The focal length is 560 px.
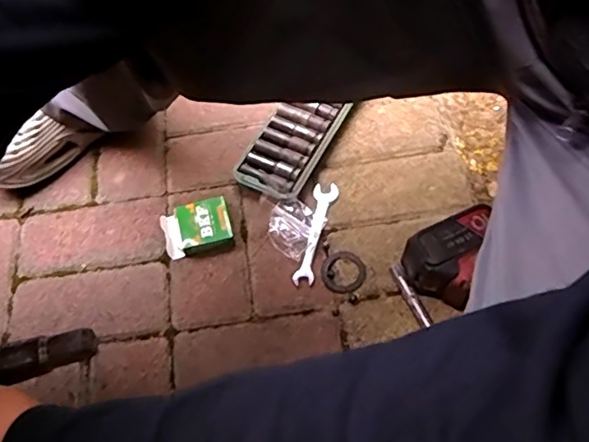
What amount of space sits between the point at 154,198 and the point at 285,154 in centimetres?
18.9

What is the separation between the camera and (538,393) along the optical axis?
212 mm

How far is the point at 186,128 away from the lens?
82.5cm

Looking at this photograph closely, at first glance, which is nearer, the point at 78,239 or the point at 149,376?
the point at 149,376

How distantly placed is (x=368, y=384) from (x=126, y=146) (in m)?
0.651

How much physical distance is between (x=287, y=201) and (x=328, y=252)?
3.28 inches

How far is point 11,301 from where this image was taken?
695 mm

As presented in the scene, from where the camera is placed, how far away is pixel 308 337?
650mm

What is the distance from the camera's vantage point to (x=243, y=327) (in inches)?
26.02

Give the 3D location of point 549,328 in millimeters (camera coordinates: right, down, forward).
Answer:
(103, 43, 225)

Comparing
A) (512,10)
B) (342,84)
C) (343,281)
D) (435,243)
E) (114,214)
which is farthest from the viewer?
(114,214)

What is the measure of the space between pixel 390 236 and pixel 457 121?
0.735 feet

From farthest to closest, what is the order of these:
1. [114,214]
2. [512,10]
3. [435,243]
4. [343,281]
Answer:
[114,214] > [343,281] > [435,243] > [512,10]

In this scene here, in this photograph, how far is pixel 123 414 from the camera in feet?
0.882

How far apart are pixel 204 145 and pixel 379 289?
32.8 centimetres

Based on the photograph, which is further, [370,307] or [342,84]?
[370,307]

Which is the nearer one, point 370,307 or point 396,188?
point 370,307

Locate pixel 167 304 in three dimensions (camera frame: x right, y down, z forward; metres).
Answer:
(-0.155, 0.102, 0.681)

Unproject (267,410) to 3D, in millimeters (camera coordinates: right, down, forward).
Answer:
(-12, 86, 254)

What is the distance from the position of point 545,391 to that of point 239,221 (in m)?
0.554

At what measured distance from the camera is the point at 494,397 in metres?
0.219

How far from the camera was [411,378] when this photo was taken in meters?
0.242

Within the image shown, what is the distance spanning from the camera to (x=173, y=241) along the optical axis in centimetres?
70.6
